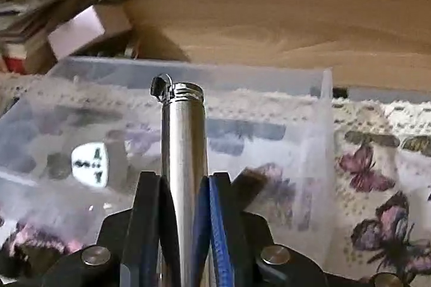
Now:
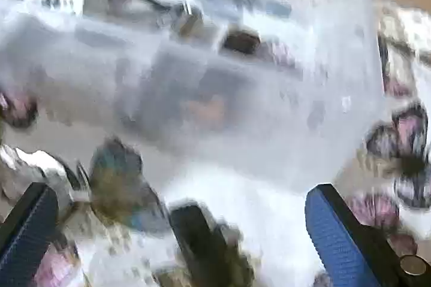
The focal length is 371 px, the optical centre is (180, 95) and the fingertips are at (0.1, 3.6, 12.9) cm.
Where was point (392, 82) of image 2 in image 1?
[377, 179]
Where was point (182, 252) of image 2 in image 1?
out of view
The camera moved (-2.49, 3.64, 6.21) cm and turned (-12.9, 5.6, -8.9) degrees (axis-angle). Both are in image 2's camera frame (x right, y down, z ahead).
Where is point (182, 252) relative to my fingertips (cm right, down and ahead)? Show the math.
Match in image 1: out of view, so can't triangulate
Depth ≈ 15.5 cm
Right of the camera ≈ 0.1 cm
Down from the camera ≈ 7.0 cm
Offset = (right, down, depth) − fingertips = (0.1, 7.0, 15.5) − (0.1, 3.6, 12.9) = (0.0, 3.4, 2.6) cm
Would closing now pinch that exact spot? no
